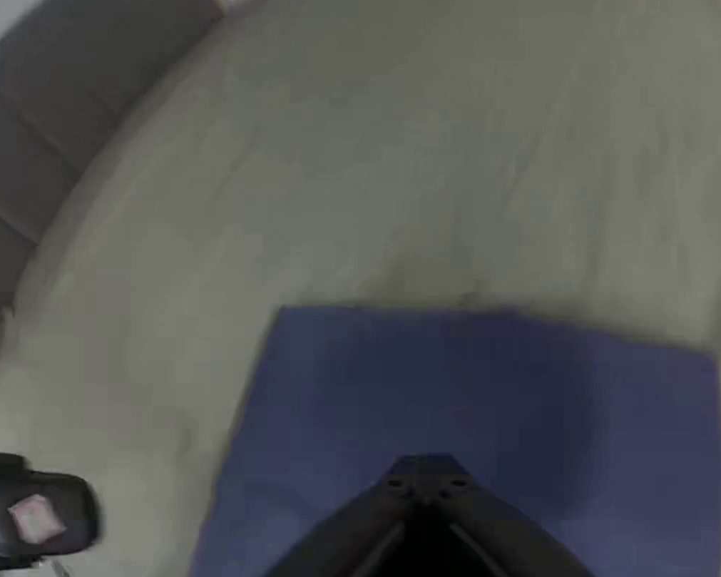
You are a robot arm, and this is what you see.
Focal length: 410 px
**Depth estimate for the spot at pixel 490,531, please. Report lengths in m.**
Roughly 0.069 meters from the viewpoint.

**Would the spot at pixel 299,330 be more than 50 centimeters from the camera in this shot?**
no

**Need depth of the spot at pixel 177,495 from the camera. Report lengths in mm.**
219 millimeters, roughly.

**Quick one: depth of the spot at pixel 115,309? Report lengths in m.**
Looks like 0.345 meters.

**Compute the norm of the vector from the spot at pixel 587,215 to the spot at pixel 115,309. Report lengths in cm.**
It comes to 39.0 centimeters.

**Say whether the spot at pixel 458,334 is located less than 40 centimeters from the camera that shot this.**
yes

